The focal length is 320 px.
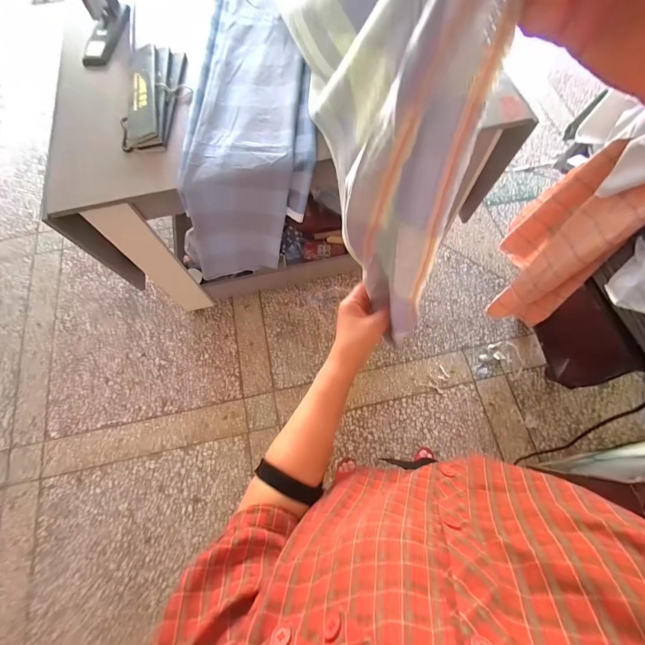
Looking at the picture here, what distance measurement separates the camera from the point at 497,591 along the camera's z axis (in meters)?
0.19

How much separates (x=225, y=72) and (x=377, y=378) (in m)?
1.20

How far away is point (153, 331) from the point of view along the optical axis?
60.11 inches

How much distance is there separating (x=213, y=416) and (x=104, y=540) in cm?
58.7

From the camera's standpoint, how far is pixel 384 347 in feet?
4.79

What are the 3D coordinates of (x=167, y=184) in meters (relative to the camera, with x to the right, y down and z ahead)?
(-0.383, -0.341, 0.798)

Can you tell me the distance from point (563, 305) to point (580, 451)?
2.068ft

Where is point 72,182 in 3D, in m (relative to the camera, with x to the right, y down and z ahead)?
(-0.668, -0.375, 0.864)

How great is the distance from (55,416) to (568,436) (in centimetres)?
215.2

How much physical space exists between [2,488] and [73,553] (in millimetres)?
418

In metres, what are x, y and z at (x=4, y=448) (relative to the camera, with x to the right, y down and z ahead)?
(-1.338, 0.531, 1.362)

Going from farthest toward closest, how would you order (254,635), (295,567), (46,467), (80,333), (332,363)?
(80,333) > (46,467) > (332,363) > (295,567) > (254,635)

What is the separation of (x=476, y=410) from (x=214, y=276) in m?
1.18

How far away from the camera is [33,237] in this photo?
5.801ft

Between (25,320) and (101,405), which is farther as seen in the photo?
(25,320)

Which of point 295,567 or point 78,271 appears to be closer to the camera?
point 295,567

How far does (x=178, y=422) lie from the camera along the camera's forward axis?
139.2cm

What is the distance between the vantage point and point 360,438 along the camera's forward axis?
52.60 inches

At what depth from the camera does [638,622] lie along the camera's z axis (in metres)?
0.16

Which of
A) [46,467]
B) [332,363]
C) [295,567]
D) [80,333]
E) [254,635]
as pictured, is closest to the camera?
[254,635]

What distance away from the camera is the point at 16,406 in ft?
4.67

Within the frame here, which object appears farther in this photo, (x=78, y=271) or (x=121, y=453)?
(x=78, y=271)

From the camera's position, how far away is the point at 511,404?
137.4 centimetres
